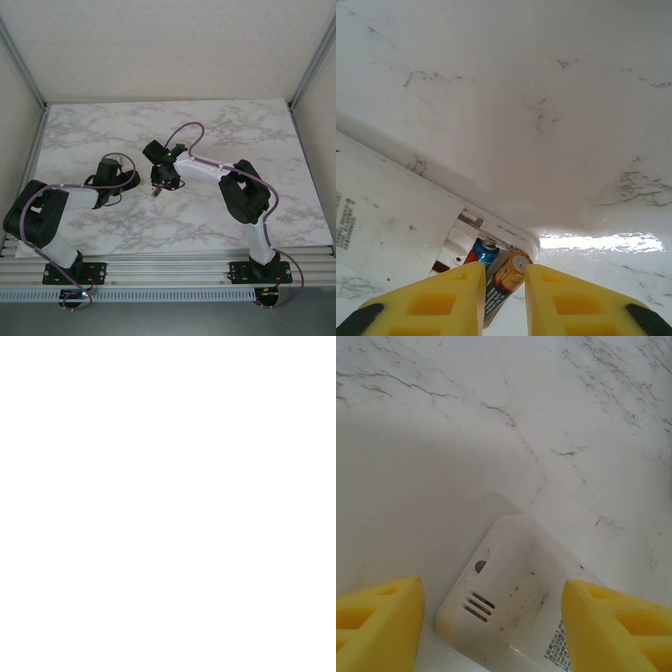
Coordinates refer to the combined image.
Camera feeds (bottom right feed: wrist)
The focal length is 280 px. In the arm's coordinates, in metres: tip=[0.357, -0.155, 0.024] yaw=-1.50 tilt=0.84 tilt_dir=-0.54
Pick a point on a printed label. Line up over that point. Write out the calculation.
Printed label: pixel (556, 650)
Where the gripper would land: (493, 593)
Offset right in the picture ~ 0.025 m
Offset up in the picture ~ -0.022 m
Picture right, in the arm's axes = (cos(yaw), sin(yaw)) = (cos(-1.50), sin(-1.50)) = (0.071, -0.997)
Picture up, in the arm's axes = (-sin(yaw), cos(yaw)) = (0.997, 0.071)
Move = offset right * picture right + offset up * picture up = 0.025 * (0.071, -0.997) + (-0.022) * (0.997, 0.071) = (-0.020, -0.026) m
Goal = tip + move = (0.357, -0.155) + (-0.020, -0.026) = (0.337, -0.181) m
Distance to move = sqrt((-0.020)**2 + (-0.026)**2) = 0.033 m
Lined up already (within 0.02 m)? 0.033 >= 0.02, so no
